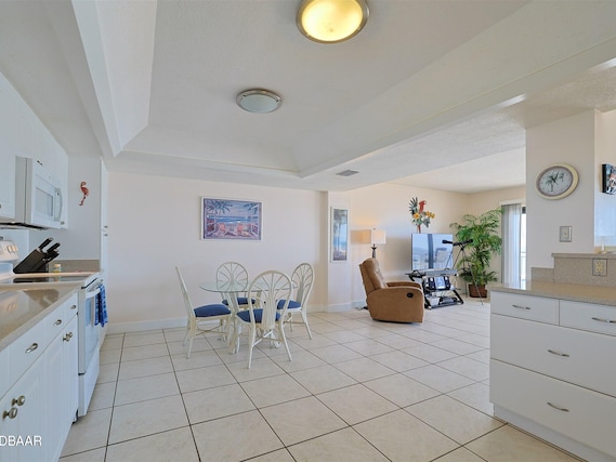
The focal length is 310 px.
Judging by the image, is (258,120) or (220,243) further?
(220,243)

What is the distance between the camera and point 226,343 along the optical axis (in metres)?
3.72

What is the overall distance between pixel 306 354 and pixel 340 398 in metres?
0.99

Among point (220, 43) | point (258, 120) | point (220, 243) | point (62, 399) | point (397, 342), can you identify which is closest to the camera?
point (62, 399)

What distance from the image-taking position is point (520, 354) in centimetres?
205

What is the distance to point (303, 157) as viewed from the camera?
4.13 m

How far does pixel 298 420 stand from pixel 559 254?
2.32 m

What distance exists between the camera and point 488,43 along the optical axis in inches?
78.7

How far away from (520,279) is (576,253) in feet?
16.6

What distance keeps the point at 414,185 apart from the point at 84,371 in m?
6.58

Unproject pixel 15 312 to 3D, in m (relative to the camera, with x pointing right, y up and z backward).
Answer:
(-1.23, -0.34, -1.27)

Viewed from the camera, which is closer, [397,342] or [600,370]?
[600,370]

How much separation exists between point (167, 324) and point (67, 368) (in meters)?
2.65

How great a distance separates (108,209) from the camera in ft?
13.1

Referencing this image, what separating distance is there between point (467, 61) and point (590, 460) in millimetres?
2516

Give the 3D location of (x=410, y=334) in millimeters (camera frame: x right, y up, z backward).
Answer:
(1387, -1406, -4222)

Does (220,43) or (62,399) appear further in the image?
(220,43)

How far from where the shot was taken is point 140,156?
3.43 meters

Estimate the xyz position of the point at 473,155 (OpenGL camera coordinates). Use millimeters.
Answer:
(1909, 875, -3621)

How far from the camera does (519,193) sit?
6.86 meters

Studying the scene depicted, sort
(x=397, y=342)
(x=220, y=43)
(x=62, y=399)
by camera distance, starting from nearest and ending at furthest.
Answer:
1. (x=62, y=399)
2. (x=220, y=43)
3. (x=397, y=342)

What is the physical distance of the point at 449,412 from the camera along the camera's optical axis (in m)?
2.26

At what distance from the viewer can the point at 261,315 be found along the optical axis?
3.49 m
